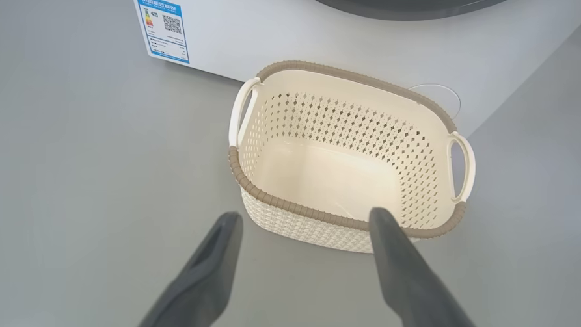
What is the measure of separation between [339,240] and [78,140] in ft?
1.259

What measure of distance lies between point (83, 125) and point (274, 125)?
0.895 feet

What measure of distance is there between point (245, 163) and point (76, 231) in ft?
0.728

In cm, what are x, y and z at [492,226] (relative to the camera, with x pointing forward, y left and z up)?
(47.2, -31.6, -10.0)

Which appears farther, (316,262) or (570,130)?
(570,130)

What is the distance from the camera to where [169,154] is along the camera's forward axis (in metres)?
0.468

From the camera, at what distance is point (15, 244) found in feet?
1.254

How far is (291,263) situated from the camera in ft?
1.346

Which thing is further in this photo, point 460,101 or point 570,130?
point 570,130

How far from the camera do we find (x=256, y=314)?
14.78 inches

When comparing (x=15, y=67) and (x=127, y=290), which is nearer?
(x=127, y=290)

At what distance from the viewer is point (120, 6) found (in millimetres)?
603

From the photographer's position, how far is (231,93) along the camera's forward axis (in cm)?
54.1

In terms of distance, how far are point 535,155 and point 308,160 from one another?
0.442 m

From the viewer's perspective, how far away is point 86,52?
0.537 meters

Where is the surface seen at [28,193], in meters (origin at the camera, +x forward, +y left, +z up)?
(0.413, 0.329, -0.038)

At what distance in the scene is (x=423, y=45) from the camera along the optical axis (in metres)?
0.394
